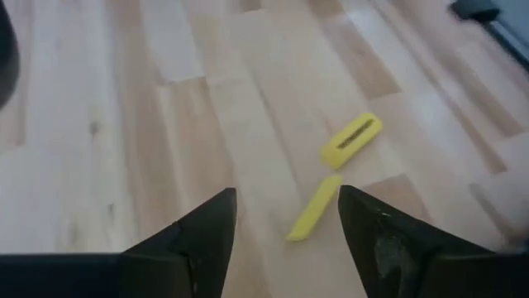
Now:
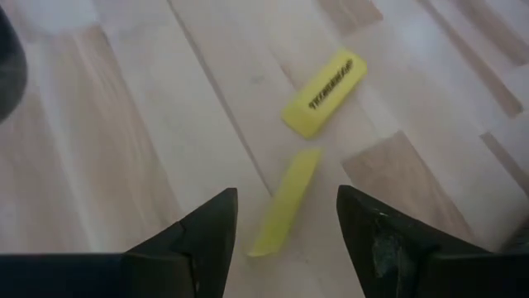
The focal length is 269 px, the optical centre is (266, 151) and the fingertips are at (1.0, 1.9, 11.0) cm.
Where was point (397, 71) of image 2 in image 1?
[407, 131]
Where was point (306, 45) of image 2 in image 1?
[340, 105]
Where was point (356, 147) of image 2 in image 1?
[369, 180]
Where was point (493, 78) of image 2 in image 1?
[484, 144]
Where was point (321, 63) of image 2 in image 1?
[350, 118]
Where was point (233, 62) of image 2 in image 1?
[290, 113]
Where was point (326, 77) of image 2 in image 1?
[352, 129]
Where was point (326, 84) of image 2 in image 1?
[352, 133]
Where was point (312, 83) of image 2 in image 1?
[342, 132]
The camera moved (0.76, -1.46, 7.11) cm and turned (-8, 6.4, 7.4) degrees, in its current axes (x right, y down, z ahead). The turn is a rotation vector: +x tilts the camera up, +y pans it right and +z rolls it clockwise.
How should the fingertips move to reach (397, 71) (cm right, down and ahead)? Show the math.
Match in image 1: (407, 131)
Lens distortion: small
With the camera's turn undone = (407, 131) rotated by (8, -6.4, -7.4) degrees = (368, 79)
Parallax in x = 368 - 397 = -29 px
Pixels from centre = 368 - 266 = 102 px
Depth = (focal length * move right - pixels from centre * move ahead) / parallax = (269 * 0.76 - 102 * 7.11) / (-29) = (204.44 - 725.22) / (-29) = -520.78 / (-29) = 18.0 cm
Right of the camera = (x - centre x) * depth / focal length = (397 - 266) * 18.0 / 269 = 8.8 cm
Down from the camera = (y - centre y) * depth / focal length = (71 - 151) * 18.0 / 269 = -5.4 cm
From the fingertips = (right, down, depth) - fingertips = (8.8, -5.4, 18.0) - (1.0, 1.9, 11.0) = (7.8, -7.3, 7.0) cm
If I closed now, would that point be between the fingertips? no
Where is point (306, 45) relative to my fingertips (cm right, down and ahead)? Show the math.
Match in image 1: (340, 105)
Lens distortion: small
With the camera's turn undone = (340, 105) rotated by (8, -6.4, -7.4) degrees = (302, 59)
Parallax in y = 59 - 45 = 14 px
Pixels from centre = 59 - 151 = -92 px
Depth = (focal length * move down - pixels from centre * move ahead) / parallax = (269 * (-1.46) - (-92) * 7.11) / 14 = (-392.74 - (-654.12)) / 14 = 261.38 / 14 = 18.7 cm
Right of the camera = (x - centre x) * depth / focal length = (306 - 266) * 18.7 / 269 = 2.8 cm
Down from the camera = (y - centre y) * depth / focal length = (45 - 151) * 18.7 / 269 = -7.4 cm
From the fingertips = (right, down, depth) - fingertips = (2.8, -7.4, 18.7) - (1.0, 1.9, 11.0) = (1.8, -9.3, 7.7) cm
If I closed now, would that point be between the fingertips? no
